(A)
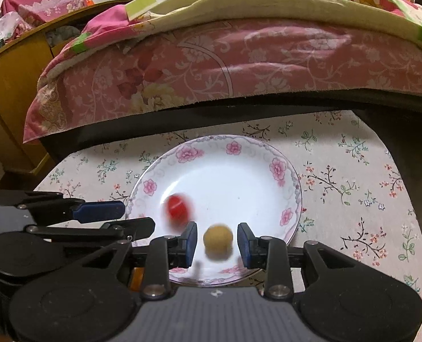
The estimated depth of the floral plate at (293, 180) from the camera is 200 mm.
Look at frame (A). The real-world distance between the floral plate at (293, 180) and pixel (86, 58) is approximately 378 mm.
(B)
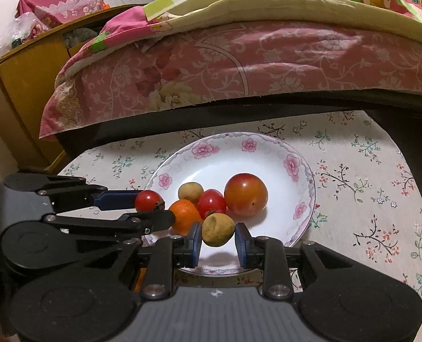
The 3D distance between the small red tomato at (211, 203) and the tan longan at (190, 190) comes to 33 mm.
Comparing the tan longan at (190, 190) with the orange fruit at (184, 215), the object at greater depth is the tan longan.
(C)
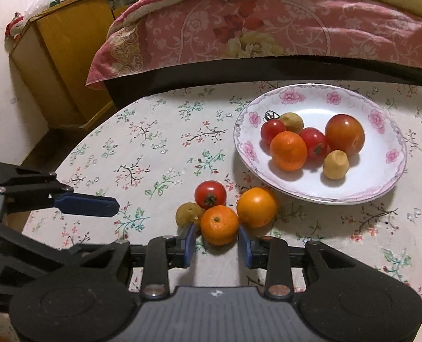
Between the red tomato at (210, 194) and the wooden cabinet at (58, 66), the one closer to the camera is the red tomato.
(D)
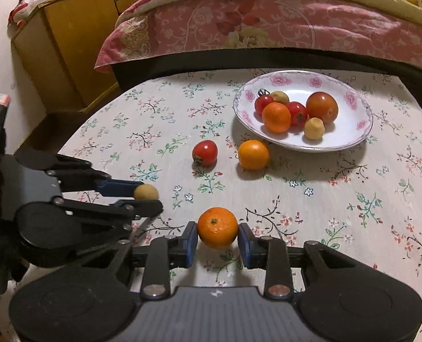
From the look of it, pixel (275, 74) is 297 mm from the camera.
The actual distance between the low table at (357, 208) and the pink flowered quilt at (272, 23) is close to 319 mm.
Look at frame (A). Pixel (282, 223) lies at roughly 182 mm from the camera.
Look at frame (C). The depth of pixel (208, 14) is 271 mm.
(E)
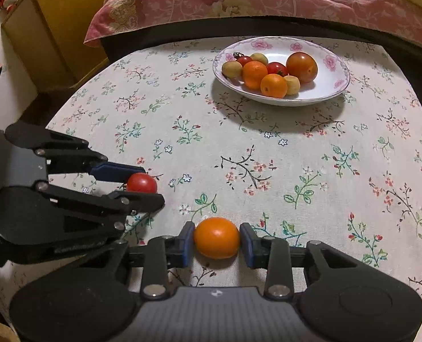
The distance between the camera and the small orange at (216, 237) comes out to 126 mm.
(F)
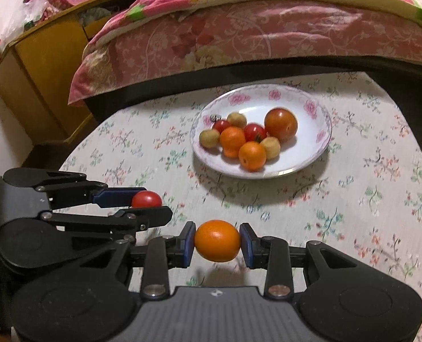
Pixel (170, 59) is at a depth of 361 mm.
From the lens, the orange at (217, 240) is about 124 mm away.
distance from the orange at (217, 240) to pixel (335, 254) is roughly 71 mm
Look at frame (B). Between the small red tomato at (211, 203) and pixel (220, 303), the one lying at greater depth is the small red tomato at (211, 203).
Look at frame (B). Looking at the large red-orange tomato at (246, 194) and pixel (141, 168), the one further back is pixel (141, 168).
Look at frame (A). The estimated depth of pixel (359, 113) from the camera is 245 mm.
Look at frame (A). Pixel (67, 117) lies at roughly 353 mm from the camera.
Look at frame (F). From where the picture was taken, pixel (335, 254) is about 73 mm away.
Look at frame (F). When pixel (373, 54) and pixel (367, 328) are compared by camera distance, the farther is pixel (373, 54).
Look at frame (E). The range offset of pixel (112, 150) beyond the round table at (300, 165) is 56 mm.
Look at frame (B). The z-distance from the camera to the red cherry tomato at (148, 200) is 183 mm.
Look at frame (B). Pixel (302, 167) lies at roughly 205 mm from the camera.
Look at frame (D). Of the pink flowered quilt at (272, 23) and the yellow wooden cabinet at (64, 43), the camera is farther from the yellow wooden cabinet.
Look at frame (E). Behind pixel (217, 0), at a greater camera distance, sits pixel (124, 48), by 134 mm.
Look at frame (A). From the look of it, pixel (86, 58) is 289 mm from the camera.
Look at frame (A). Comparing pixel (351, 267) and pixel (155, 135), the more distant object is pixel (155, 135).
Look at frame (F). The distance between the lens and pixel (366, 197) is 186 mm.
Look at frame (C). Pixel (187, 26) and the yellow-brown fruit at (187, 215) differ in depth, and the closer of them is the yellow-brown fruit at (187, 215).
